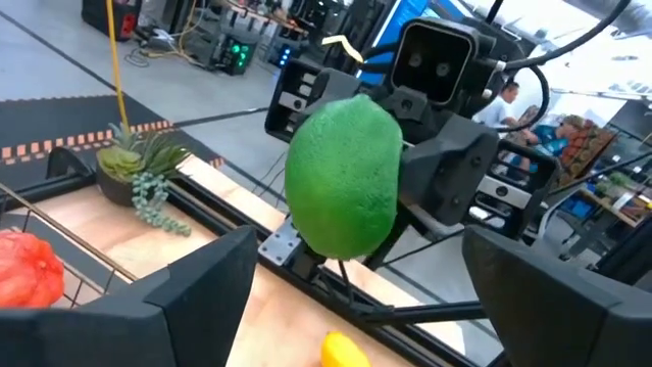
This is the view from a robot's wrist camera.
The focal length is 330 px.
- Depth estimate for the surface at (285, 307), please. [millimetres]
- 521 millimeters
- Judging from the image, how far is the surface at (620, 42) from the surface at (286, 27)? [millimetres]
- 4024 millimeters
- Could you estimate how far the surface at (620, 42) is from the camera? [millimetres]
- 3558 millimeters
